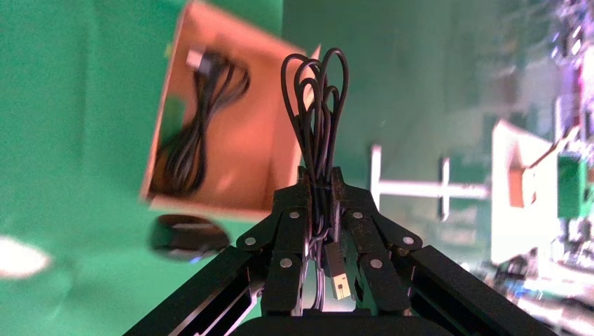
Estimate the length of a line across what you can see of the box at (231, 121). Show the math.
Actual size: about 25.6 cm
Edges: (212, 215), (252, 27)
Apparent size = sqrt((252 - 212)^2 + (215 - 27)^2) = 192 px
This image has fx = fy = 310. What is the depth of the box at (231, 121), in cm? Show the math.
Depth = focal length * actual size / apparent size = 310 * 25.6 / 192 = 41.3 cm
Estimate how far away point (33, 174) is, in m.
0.299
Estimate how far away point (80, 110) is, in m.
0.323
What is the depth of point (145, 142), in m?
0.364
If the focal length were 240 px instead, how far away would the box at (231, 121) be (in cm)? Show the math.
Depth = focal length * actual size / apparent size = 240 * 25.6 / 192 = 32.0 cm
